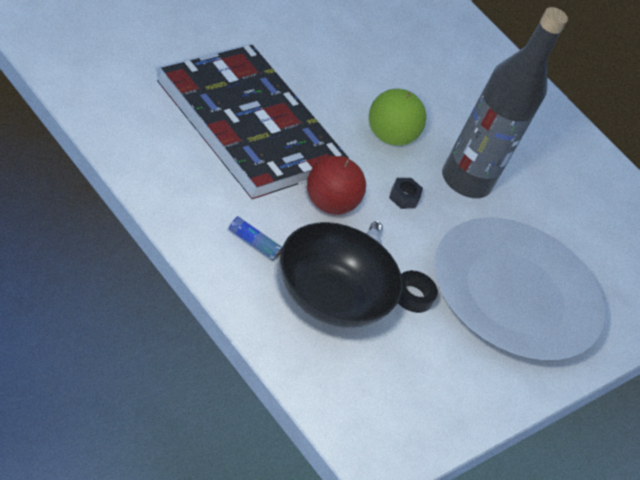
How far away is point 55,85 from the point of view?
78.88 inches

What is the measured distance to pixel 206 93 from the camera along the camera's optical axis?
6.720ft

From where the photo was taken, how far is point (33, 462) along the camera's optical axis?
8.898 feet

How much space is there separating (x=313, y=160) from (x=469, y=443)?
444 mm

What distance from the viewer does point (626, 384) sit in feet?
10.83

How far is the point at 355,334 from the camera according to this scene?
6.158 ft

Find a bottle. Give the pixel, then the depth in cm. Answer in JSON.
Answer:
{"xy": [503, 113], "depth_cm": 200.2}

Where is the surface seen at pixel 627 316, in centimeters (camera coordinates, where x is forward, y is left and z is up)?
(205.1, -41.1, -10.2)

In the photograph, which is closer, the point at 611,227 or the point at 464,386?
the point at 464,386

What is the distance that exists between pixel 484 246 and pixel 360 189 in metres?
0.20

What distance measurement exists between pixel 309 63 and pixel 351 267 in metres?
0.39

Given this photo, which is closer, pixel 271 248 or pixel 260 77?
pixel 271 248

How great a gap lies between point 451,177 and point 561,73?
196.4 centimetres

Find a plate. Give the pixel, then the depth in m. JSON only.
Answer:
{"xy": [519, 288], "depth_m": 2.016}

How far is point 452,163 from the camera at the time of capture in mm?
2098

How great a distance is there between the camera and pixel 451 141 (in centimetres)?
218.0

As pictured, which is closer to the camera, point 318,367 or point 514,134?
point 318,367

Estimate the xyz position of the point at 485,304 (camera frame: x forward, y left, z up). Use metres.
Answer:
(1.976, -0.213, -0.083)

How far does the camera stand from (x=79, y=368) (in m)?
2.88
